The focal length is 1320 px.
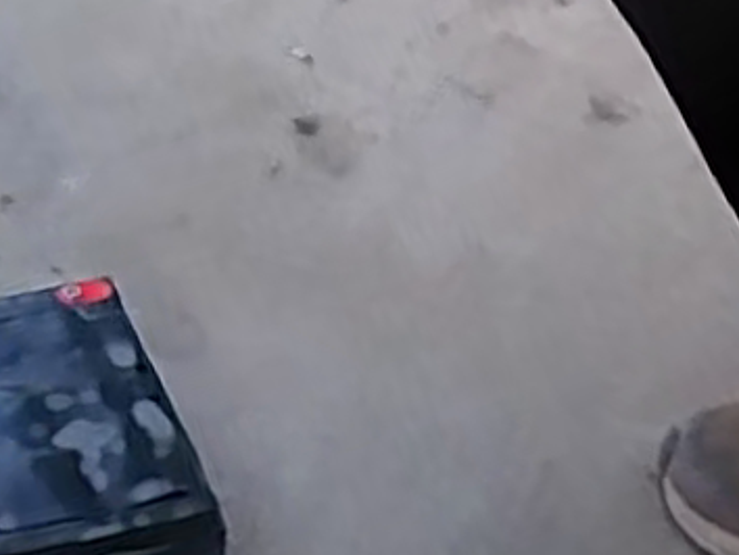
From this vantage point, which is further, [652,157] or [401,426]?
[652,157]

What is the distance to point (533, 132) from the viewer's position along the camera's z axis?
920 millimetres

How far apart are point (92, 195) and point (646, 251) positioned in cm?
34.5

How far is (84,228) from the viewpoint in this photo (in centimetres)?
77.0

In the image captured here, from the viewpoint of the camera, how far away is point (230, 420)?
26.69 inches

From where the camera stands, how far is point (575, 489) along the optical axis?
0.687 meters

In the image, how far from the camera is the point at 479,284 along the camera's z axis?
80.0 centimetres

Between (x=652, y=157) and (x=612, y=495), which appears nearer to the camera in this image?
(x=612, y=495)

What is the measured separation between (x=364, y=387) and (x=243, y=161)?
0.200 meters

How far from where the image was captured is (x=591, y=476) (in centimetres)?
69.4

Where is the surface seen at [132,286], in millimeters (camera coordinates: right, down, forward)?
(-132, 5, 733)

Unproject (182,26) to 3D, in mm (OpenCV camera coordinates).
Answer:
(-137, -184, 951)

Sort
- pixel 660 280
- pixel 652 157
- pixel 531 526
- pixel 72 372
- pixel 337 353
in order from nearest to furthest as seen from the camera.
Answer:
pixel 72 372 < pixel 531 526 < pixel 337 353 < pixel 660 280 < pixel 652 157

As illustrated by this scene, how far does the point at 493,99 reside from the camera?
943mm

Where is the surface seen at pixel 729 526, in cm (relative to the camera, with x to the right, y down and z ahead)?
(17.0, 11.7, 65.1)

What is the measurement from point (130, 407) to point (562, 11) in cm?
62.0

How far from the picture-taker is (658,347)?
0.769m

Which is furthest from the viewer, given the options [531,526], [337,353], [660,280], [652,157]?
[652,157]

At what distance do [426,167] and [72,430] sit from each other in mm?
401

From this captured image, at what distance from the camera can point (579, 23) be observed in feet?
3.402

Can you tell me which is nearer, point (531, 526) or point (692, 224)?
point (531, 526)

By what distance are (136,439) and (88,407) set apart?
2.5cm

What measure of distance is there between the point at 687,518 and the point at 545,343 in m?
0.139
